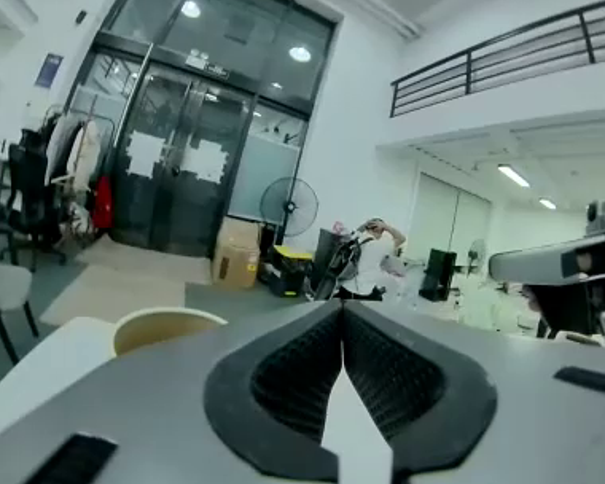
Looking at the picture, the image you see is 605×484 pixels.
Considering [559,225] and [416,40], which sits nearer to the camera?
[416,40]

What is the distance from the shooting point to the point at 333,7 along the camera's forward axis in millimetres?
2847

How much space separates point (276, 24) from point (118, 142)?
3.034m

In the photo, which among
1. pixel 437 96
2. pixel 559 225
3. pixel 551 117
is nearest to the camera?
pixel 551 117

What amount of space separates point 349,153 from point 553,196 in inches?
179.32

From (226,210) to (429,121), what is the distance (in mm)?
3075

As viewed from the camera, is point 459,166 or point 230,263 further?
point 459,166

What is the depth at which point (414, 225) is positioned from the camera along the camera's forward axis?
14.918 ft

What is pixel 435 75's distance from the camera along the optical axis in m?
2.637

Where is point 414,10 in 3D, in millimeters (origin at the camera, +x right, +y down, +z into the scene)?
(1917, -4060, 2694)

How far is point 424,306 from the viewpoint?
3.925 metres

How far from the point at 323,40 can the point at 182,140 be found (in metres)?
2.972

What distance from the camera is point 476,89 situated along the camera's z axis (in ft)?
6.928

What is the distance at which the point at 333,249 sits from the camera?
10.252ft

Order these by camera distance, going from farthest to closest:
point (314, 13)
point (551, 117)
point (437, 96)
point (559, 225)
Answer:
point (559, 225)
point (314, 13)
point (437, 96)
point (551, 117)

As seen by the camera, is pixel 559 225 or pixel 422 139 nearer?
pixel 422 139

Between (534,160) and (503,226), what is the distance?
4.100m

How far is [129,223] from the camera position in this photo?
2.987 metres

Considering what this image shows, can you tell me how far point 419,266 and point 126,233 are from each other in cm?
462.1

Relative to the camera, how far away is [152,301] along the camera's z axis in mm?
2021

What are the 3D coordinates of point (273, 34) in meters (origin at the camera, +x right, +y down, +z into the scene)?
(-0.598, -3.288, 2.975)

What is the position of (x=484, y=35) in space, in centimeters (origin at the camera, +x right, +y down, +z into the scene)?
(244.1, -269.6, 188.5)

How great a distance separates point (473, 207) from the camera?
5329mm
